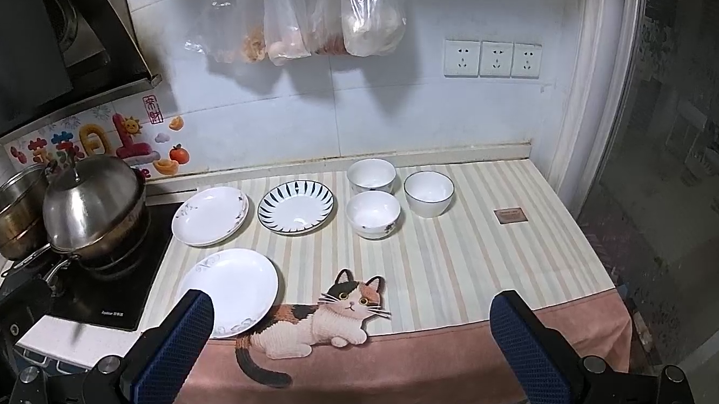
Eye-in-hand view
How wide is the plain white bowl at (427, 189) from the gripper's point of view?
about 0.11 m

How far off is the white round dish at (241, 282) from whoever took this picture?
about 0.61 m

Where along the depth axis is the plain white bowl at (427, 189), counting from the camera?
about 0.73 m

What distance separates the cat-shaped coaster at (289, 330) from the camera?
about 0.53 m

